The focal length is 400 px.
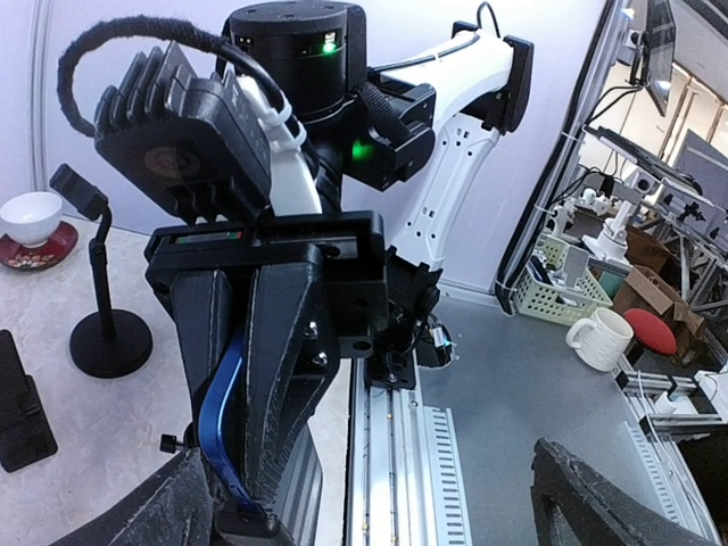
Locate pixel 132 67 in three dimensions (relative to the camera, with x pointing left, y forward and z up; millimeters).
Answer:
(56, 77, 50)

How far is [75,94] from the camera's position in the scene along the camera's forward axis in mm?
587

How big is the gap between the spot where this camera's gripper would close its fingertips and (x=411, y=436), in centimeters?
39.3

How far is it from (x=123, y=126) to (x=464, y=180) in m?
0.429

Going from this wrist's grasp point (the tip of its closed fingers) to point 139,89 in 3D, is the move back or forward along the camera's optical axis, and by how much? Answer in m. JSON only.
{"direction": "back", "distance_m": 0.020}

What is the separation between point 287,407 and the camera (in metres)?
0.143

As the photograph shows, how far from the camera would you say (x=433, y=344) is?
0.618m

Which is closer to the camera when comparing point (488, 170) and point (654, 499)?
point (654, 499)

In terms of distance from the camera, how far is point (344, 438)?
1.415ft

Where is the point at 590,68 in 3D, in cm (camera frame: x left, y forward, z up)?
(-39.0, 55.6, 35.4)

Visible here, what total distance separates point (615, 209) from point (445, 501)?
1.160m

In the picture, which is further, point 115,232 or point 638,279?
point 638,279

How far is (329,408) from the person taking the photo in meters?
0.464

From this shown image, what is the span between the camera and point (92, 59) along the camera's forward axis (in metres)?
0.554

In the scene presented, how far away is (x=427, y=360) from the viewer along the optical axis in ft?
1.907

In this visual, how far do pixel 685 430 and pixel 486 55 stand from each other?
2.423ft

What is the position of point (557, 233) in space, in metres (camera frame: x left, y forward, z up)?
(-0.593, 1.139, 0.123)

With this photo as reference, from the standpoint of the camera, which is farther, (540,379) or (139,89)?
(540,379)

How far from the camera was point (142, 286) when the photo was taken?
21.48 inches

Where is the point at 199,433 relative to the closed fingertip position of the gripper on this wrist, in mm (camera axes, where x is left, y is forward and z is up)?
(49, 8, 5)

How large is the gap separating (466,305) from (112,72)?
0.801 meters

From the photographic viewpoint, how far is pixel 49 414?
1.067 ft

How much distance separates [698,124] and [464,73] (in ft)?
16.407

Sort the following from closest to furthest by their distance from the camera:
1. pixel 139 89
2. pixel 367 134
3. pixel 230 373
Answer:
pixel 139 89 < pixel 230 373 < pixel 367 134

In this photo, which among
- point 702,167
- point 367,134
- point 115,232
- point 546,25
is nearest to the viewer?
point 367,134

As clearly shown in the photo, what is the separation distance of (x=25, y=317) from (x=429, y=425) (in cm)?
56.7

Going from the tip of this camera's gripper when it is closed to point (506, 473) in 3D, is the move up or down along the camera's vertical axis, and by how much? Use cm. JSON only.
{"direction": "down", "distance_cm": 19.6}
